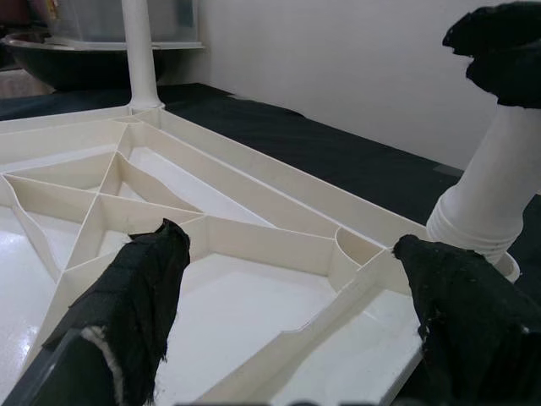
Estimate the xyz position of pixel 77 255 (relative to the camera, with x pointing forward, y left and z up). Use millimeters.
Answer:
(225, 129, -35)

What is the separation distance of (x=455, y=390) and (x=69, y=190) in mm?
303

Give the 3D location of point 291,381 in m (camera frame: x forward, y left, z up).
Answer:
(0.175, -0.008, -0.092)

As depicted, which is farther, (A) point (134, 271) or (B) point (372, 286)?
(B) point (372, 286)

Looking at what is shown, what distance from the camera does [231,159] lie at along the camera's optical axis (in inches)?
16.19

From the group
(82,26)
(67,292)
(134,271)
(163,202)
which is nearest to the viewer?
(134,271)

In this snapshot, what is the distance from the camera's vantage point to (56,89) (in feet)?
2.52

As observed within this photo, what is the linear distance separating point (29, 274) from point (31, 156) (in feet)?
0.75

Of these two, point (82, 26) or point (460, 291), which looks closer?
point (460, 291)

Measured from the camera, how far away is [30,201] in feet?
0.96

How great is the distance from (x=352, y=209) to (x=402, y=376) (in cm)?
15.8

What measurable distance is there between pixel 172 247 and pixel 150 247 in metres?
0.01

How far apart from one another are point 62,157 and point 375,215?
0.35 m

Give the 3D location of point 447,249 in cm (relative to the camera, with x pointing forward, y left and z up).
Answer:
(8.5, -4.2, -1.2)

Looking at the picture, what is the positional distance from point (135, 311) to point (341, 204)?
260 mm

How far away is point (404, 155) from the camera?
517 mm

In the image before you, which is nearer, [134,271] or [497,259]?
[134,271]

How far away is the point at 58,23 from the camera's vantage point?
73.1 centimetres

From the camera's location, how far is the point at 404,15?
1.660ft

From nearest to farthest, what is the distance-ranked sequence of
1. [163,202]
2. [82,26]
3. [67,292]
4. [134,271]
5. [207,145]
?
1. [134,271]
2. [67,292]
3. [163,202]
4. [207,145]
5. [82,26]

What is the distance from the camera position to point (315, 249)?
0.826ft

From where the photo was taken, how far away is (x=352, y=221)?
0.31 meters

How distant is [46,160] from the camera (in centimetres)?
39.3
